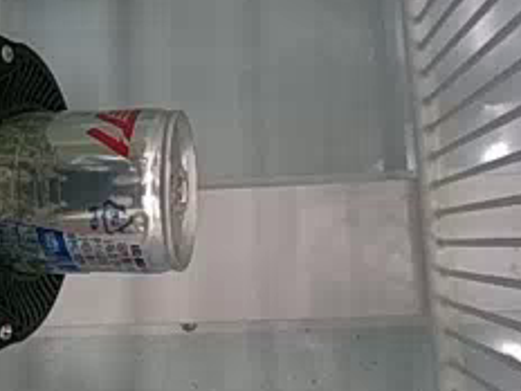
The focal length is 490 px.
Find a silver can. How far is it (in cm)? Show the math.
Location: (41, 194)
Endpoints: (6, 122), (6, 264)
Size in the image = 264 - 122 = 142 px
Real size ≈ 4.2 cm
Depth = focal length · real size / size in the image = 490 · 4.2 / 142 = 14.5 cm
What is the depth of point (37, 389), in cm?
31.5
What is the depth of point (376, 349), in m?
0.297
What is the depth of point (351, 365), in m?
0.298
